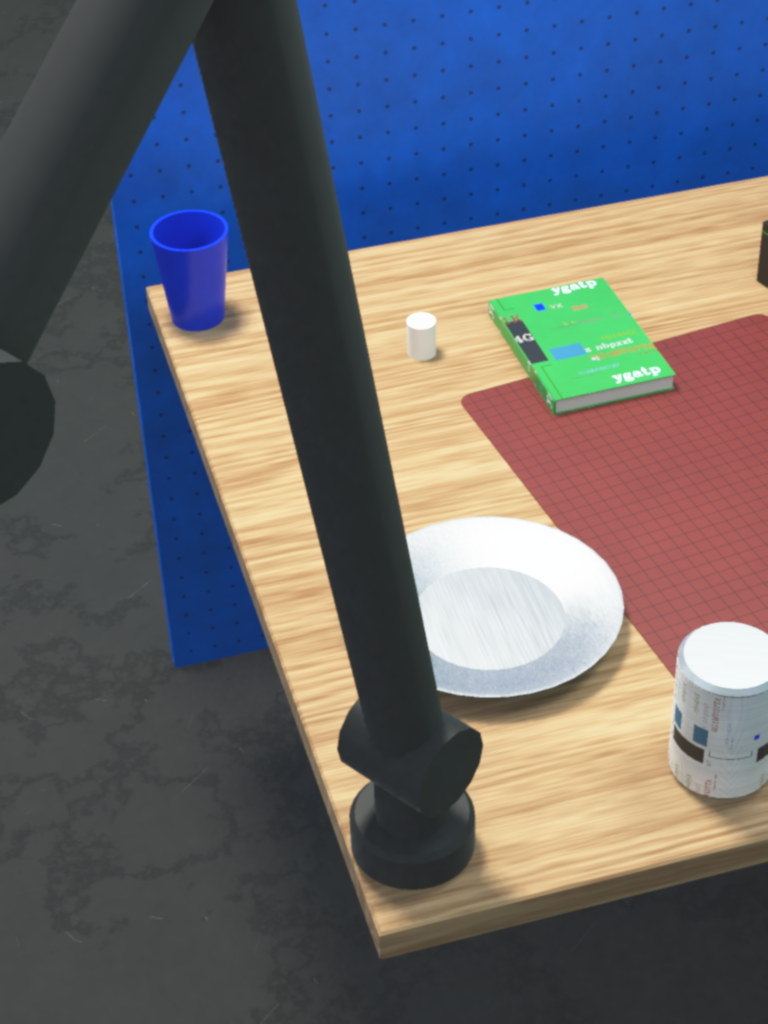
| more remote of the plate seen at (511, 604) and the cup seen at (192, 266) | the cup |
| estimated depth of the spot at (613, 604) | 1.53 meters |
| closest between the book seen at (580, 345) and the can seen at (721, 711) | the can |
| the spot at (106, 286) distance from viewpoint | 3.07 meters |
| point-to-point distance the plate seen at (511, 604)–the can seen at (721, 711) | 0.26 meters |
| farther item, the spot at (84, 481) vs the spot at (477, 564) | the spot at (84, 481) |
| the spot at (349, 406) camera range | 1.05 meters |
| dist the cup seen at (192, 266) to the book seen at (580, 345) | 0.37 meters |
